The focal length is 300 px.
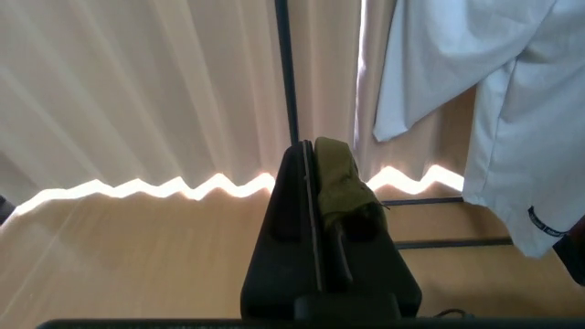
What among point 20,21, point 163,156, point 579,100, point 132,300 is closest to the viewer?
point 579,100

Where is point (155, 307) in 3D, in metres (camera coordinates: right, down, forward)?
(-0.391, 0.417, 0.873)

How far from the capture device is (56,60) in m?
0.778

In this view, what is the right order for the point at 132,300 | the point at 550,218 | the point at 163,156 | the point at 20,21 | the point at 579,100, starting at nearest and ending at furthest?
1. the point at 579,100
2. the point at 550,218
3. the point at 20,21
4. the point at 132,300
5. the point at 163,156

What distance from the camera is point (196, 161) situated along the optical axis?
1.080 meters

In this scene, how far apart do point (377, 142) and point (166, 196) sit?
804 mm

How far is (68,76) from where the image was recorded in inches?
31.87

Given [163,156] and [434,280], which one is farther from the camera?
[163,156]

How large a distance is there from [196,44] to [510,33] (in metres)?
0.634

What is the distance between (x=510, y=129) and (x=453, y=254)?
0.439 m

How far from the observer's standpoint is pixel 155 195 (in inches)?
45.85

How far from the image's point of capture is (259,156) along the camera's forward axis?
1058mm

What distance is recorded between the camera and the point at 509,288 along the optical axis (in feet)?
2.619

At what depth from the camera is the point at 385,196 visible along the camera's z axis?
1.032 metres

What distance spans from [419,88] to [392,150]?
0.347m

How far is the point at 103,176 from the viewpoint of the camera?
3.704ft

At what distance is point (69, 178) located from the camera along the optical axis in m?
1.136

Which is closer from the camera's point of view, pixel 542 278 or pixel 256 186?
pixel 542 278

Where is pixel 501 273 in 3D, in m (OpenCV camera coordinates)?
(0.592, 0.301, 0.823)

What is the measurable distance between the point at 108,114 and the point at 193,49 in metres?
0.378

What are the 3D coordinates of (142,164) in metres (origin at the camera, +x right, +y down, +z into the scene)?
(-0.531, -0.003, 1.078)

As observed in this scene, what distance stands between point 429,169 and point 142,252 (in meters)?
1.017

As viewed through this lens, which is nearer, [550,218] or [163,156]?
[550,218]
